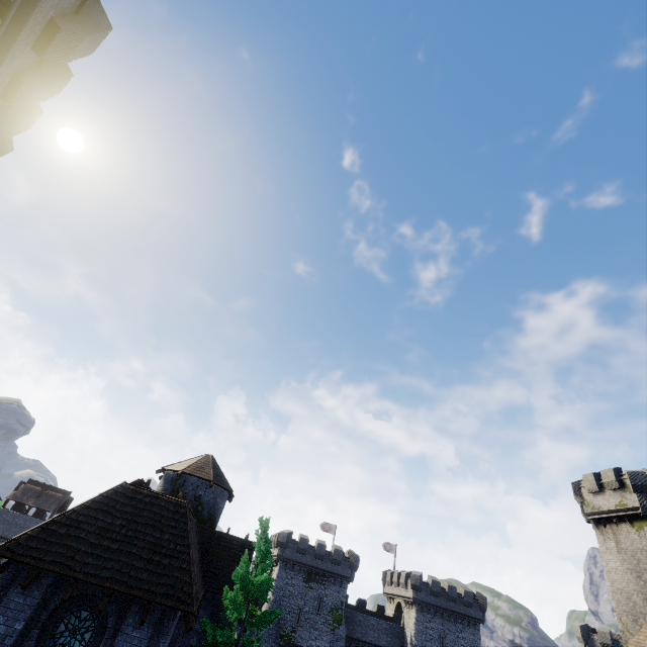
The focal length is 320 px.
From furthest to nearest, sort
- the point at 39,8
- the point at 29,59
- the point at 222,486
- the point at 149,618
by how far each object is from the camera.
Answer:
1. the point at 222,486
2. the point at 149,618
3. the point at 29,59
4. the point at 39,8

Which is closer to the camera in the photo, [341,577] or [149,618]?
[149,618]

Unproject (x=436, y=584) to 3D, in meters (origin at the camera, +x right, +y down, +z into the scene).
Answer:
(15.98, 37.06, 45.88)

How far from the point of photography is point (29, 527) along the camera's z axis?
4106 cm

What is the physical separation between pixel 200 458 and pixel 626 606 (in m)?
39.5

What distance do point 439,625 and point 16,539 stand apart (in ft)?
177

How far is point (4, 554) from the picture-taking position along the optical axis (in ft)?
35.6

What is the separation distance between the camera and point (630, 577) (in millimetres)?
29078

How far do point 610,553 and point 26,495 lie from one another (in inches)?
2697

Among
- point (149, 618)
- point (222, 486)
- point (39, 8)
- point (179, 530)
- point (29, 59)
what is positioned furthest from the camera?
point (222, 486)

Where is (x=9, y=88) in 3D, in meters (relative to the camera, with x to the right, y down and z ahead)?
(-9.60, -7.19, 9.90)

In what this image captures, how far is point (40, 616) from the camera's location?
1067 cm

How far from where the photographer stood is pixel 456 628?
4444 cm

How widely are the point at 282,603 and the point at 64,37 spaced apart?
54171 mm

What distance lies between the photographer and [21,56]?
894 centimetres

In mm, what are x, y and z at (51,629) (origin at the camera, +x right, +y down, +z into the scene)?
(-8994, 10096, 10680)

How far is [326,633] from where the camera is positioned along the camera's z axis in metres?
40.6

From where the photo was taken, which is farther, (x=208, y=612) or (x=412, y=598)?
(x=412, y=598)

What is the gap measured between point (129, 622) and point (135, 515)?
3.55m

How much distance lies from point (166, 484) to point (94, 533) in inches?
516

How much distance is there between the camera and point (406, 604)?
4672 cm

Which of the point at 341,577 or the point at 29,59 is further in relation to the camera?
the point at 341,577

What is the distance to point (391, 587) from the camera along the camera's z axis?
168ft
